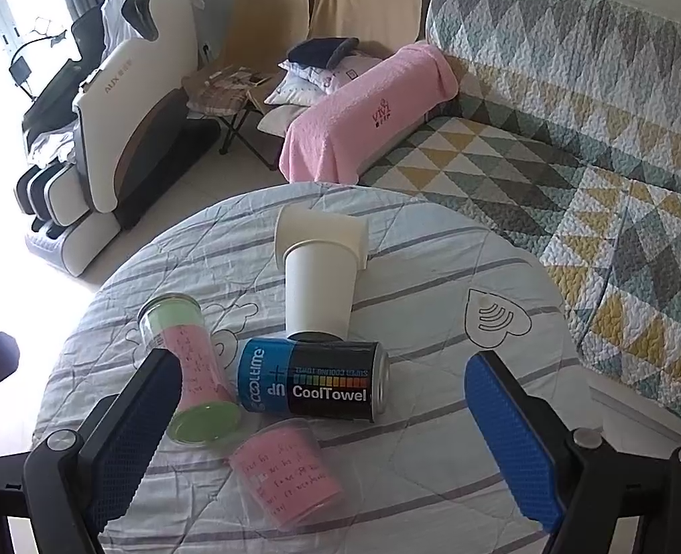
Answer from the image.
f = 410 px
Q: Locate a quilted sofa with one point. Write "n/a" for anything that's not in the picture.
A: x=663, y=156
